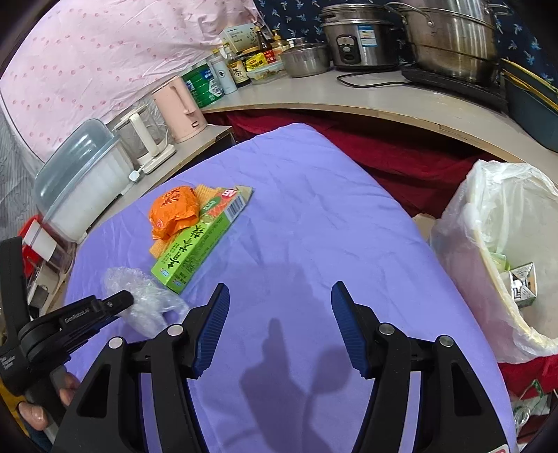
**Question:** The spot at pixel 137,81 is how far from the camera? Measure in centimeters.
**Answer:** 56.6 cm

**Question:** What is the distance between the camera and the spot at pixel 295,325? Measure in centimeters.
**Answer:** 17.3 cm

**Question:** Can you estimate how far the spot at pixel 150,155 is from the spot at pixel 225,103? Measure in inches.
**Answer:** 12.9 in

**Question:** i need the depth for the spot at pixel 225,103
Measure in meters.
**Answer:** 0.664 m

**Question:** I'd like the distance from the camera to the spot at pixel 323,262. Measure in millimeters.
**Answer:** 204 mm

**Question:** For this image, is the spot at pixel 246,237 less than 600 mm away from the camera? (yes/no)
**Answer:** Yes

